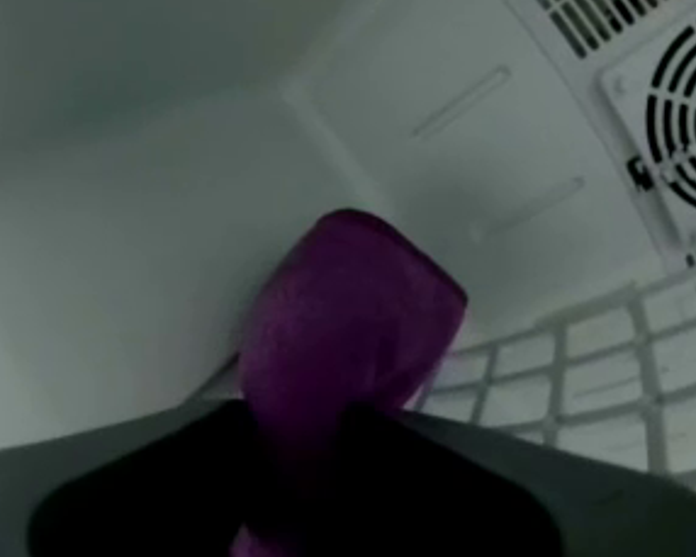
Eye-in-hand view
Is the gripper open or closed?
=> The gripper is closed on something.
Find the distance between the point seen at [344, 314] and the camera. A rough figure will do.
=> 11 centimeters
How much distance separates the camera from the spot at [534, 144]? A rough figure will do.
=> 15 centimeters
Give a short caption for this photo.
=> Gripper with a purple object near a wire rack
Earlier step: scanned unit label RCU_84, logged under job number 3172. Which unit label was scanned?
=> The scanned unit label was RCU_84.
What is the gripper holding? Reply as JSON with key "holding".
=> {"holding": "purple object"}
